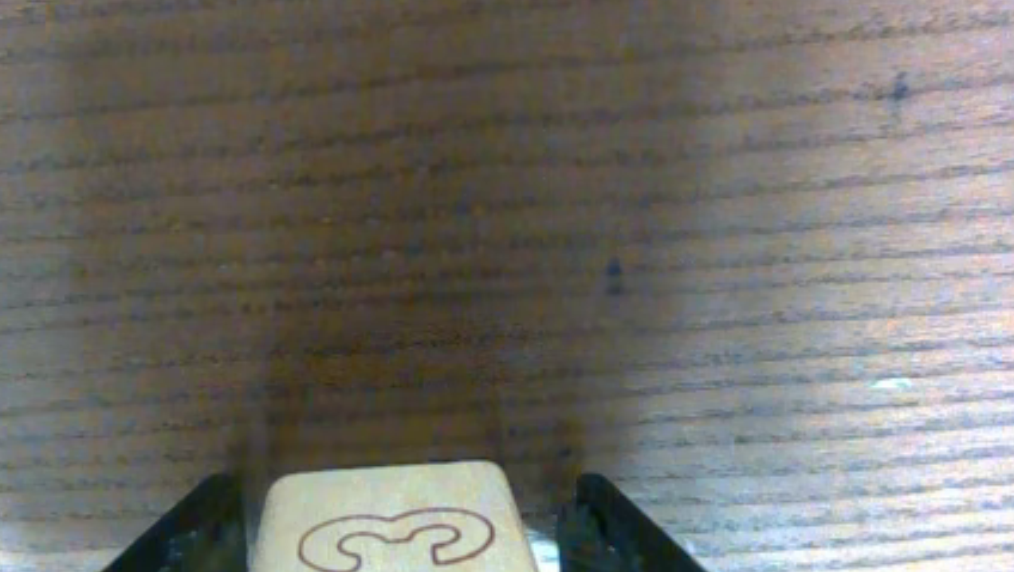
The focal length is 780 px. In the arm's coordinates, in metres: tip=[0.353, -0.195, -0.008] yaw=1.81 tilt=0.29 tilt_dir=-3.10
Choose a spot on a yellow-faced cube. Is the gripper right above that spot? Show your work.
Yellow-faced cube: pixel (395, 546)
Spot straight below the gripper: (388, 519)
Gap right in the image ≈ -0.001 m
Gap up in the image ≈ 0.006 m, ignoring height (the point only appears below the landing spot because of the viewpoint)
Image right, in the arm's axes = (cos(yaw), sin(yaw)) = (cos(1.81), sin(1.81)) = (-0.237, 0.972)
Image up, in the arm's axes = (-sin(yaw), cos(yaw)) = (-0.972, -0.237)
Move = gap right · image right + gap up · image up = -0.001 · (-0.237, 0.972) + 0.006 · (-0.972, -0.237) = (-0.006, -0.002) m
Target = tip + move = (0.353, -0.195) + (-0.006, -0.002) = (0.347, -0.197) m
Distance to move = √((-0.006)² + (-0.002)²) = 0.006 m
Lined up (within 0.02 m)? 0.006 < 0.02, so yes
